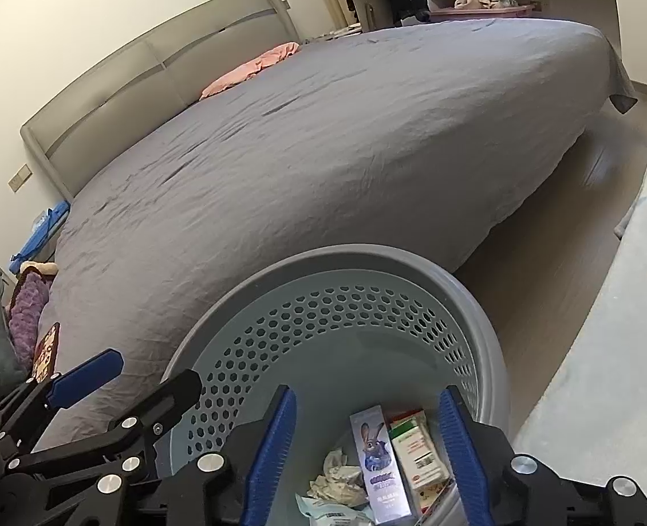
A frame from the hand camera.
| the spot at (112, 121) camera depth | 175.5 centimeters |
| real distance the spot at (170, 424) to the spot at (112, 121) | 225.7 centimeters |
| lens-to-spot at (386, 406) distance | 40.9 centimeters |
